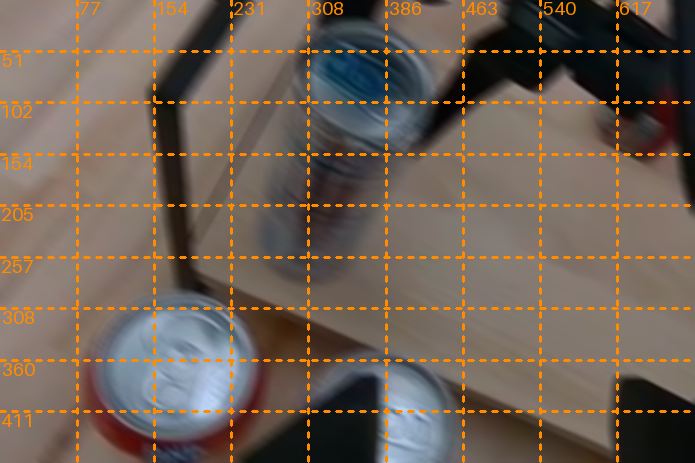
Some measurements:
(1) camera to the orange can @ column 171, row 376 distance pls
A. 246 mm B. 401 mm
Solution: A
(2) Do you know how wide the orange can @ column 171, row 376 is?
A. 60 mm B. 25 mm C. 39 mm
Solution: A
